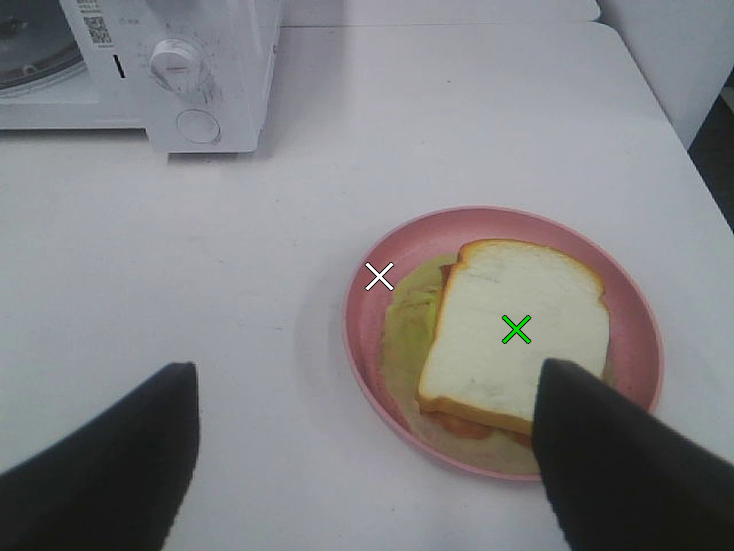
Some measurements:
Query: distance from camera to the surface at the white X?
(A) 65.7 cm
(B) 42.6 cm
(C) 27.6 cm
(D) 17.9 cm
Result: B
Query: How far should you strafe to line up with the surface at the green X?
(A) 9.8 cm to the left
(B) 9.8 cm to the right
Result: B
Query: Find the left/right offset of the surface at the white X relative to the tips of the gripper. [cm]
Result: 1.6 cm to the right
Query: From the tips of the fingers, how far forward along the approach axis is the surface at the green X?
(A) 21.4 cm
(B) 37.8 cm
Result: A
